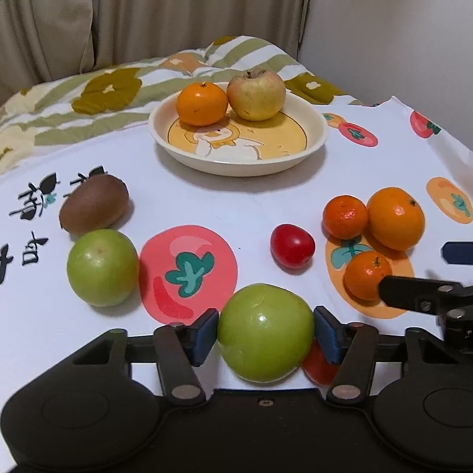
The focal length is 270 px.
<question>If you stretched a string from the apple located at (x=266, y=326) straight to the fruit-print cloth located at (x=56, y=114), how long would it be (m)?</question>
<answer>0.957 m</answer>
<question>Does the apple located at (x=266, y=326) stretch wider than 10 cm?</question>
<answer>no</answer>
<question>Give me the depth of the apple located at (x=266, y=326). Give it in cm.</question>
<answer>12.3 cm</answer>
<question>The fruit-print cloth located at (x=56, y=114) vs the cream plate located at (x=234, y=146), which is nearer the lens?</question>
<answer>the cream plate</answer>
